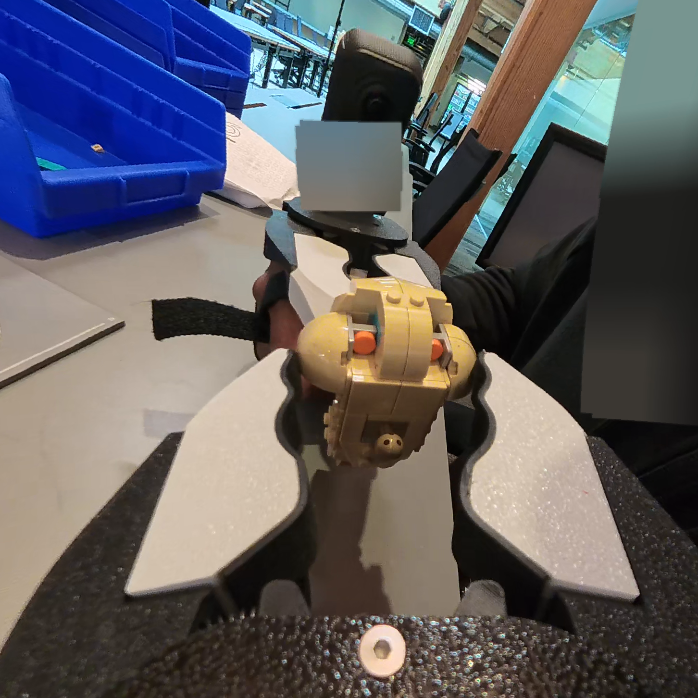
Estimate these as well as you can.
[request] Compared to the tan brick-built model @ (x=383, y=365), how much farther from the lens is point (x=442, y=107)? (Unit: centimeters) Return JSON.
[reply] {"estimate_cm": 510.4}
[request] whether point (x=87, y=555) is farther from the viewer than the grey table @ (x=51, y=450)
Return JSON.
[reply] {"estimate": false}
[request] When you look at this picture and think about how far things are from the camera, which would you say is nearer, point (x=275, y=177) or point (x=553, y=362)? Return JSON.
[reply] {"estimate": "point (x=553, y=362)"}
